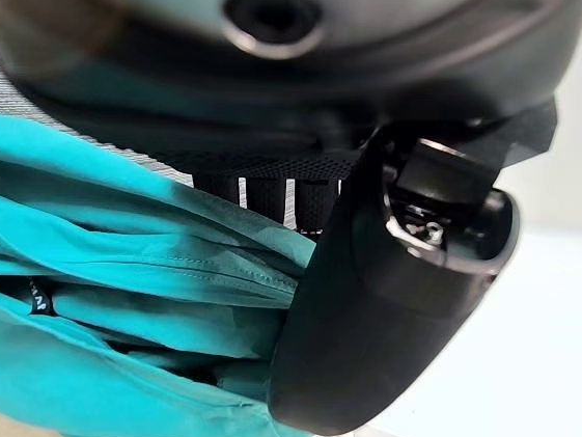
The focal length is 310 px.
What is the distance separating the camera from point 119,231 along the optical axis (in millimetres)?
106

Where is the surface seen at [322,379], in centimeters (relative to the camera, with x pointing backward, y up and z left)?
(-8.6, -4.6, -0.9)

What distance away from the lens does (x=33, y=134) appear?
0.329 ft

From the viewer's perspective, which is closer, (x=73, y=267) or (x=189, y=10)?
(x=189, y=10)

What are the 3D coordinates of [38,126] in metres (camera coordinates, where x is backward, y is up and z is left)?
(-0.103, 0.029, 0.080)

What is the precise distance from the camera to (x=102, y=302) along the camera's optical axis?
107 millimetres

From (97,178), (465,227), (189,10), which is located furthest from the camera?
(97,178)

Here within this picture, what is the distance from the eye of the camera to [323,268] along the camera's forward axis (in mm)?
76

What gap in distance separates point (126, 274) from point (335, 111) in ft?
0.272

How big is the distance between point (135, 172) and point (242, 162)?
0.119 feet

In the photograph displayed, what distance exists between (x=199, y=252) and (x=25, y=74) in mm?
62

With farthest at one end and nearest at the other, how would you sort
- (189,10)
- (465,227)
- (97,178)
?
(97,178)
(465,227)
(189,10)

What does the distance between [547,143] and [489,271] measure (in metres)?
0.027

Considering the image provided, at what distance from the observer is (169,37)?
0.045 metres

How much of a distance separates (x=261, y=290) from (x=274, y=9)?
0.076 metres

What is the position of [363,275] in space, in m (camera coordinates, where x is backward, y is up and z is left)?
(-0.067, -0.012, -0.016)

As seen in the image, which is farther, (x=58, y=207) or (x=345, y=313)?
(x=58, y=207)

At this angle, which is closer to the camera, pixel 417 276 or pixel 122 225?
pixel 417 276

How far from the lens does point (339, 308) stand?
0.241 feet

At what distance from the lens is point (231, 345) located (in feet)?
0.338

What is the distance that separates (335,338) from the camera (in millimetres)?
78

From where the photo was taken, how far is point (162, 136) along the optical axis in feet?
0.211

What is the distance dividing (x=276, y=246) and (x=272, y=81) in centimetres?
6.1
